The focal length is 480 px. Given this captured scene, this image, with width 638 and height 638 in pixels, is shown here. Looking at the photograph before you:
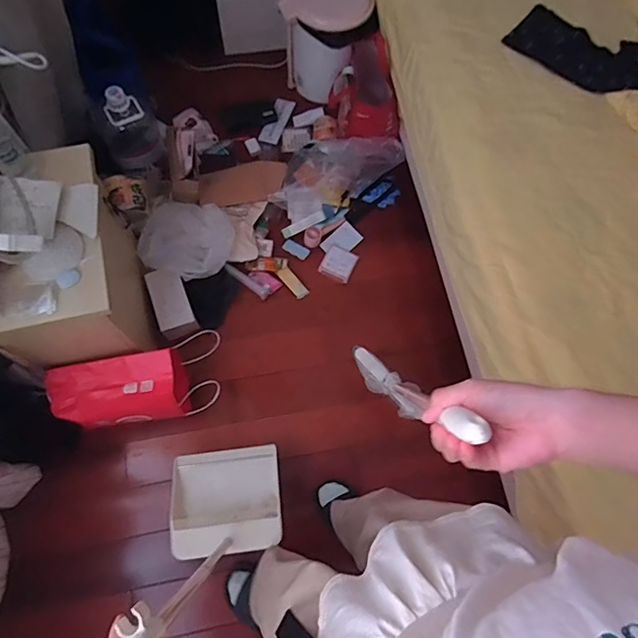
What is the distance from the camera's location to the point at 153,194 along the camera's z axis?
155.4cm

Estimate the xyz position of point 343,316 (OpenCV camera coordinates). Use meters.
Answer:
(0.077, -0.009, 1.503)

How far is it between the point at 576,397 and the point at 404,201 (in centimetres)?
135.6

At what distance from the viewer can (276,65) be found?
5.787 feet

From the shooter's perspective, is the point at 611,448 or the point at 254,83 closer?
the point at 611,448

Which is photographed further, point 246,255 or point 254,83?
point 254,83

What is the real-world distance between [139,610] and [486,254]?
939 millimetres

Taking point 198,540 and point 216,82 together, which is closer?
point 198,540

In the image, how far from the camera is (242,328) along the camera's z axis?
1443 millimetres

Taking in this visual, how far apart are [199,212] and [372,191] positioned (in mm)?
581

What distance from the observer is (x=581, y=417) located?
13.50 inches

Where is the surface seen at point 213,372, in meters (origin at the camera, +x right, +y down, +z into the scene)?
(-0.299, 0.150, 1.372)

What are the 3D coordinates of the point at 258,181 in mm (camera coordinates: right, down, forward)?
(-191, -432, 1527)

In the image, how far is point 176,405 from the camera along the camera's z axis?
3.868 feet

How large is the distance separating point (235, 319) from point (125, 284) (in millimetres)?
321

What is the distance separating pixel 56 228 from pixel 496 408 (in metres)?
0.943

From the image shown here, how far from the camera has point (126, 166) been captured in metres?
1.578

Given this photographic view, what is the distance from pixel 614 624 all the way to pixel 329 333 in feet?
4.164

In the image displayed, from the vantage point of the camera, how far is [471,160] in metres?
1.189

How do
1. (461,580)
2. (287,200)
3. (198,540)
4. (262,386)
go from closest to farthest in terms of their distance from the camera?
(461,580) → (198,540) → (262,386) → (287,200)

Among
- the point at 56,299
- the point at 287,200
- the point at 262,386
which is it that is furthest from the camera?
the point at 287,200

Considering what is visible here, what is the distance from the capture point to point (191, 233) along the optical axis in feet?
4.645

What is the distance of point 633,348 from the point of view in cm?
101.7
